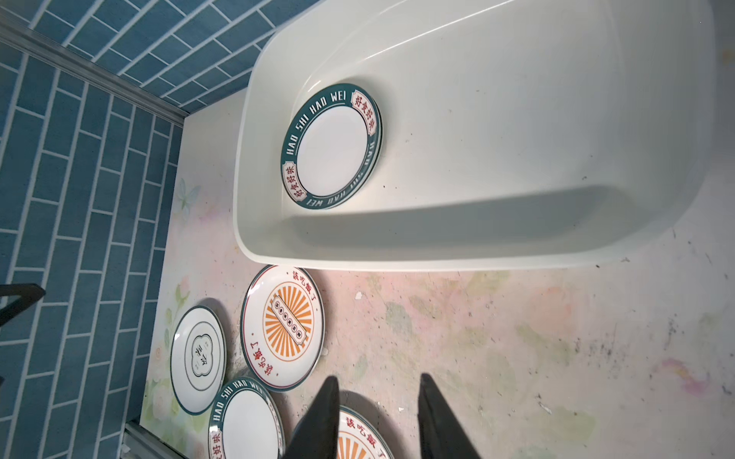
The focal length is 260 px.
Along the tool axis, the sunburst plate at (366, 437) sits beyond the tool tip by 11.9 centimeters.
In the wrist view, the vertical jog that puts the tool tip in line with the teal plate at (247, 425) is 35.0 centimeters down.
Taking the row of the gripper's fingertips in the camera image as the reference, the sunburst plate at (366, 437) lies below it.
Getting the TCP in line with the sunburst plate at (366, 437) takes 0.5 centimeters to the left and 26.3 centimeters down.
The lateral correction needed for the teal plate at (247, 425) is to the left.
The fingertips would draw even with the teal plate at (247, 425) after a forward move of 17.9 centimeters.
